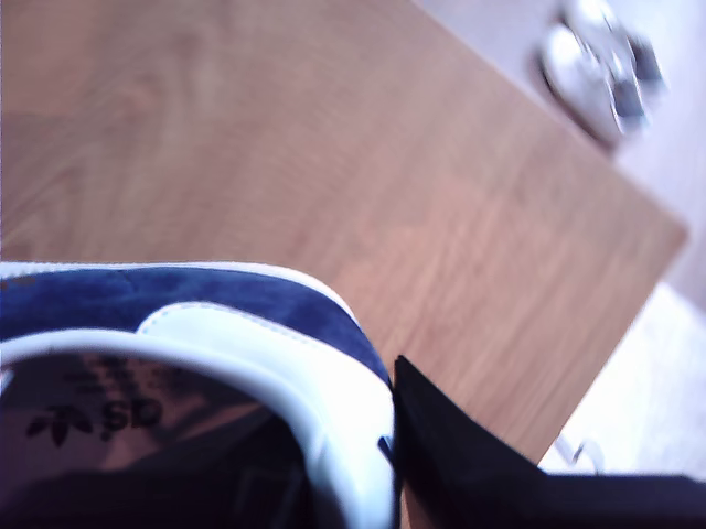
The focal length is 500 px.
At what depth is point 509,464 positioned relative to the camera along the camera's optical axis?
0.260 feet

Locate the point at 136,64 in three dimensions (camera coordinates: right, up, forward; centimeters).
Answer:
(-11.3, 10.1, 25.5)

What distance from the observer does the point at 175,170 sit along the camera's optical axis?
10.15 inches

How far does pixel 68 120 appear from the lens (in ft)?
0.828

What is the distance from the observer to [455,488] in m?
0.075

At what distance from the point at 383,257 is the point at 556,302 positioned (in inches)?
3.92

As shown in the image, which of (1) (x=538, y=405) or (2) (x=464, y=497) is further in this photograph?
(1) (x=538, y=405)

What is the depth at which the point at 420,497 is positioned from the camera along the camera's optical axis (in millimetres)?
96

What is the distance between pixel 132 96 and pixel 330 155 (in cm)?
10.3

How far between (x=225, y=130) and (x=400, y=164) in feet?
0.305

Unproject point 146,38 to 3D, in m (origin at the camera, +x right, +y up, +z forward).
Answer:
(-0.108, 0.115, 0.255)

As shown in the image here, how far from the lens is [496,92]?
273 millimetres

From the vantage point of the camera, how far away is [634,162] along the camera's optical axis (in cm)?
28.4

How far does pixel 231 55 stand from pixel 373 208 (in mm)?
107

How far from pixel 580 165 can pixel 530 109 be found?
42 millimetres

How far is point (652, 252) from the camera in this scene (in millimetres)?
283

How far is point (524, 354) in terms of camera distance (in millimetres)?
277

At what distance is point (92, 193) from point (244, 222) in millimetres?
76

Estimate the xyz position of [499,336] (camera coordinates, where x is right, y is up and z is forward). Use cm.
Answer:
(7.6, -4.0, 27.5)

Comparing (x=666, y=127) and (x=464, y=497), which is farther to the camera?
(x=666, y=127)
